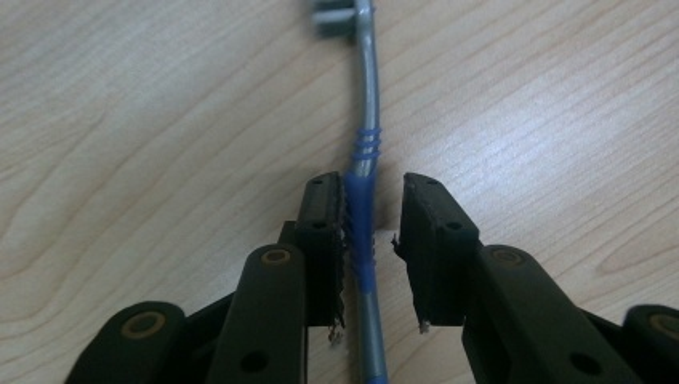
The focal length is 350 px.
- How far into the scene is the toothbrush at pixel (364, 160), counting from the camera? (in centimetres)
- About 10.6 cm from the camera.
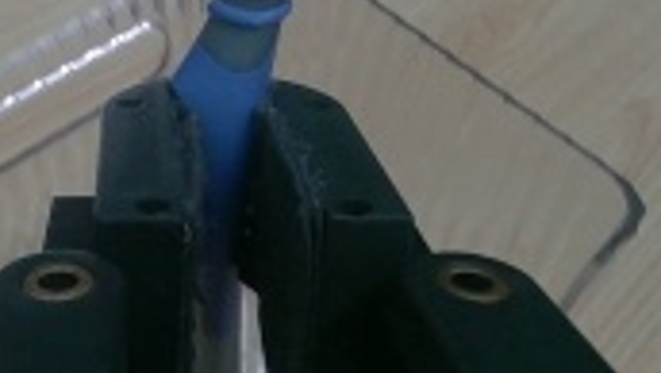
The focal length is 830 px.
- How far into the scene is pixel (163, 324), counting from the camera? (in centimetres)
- About 8.1 cm from the camera.
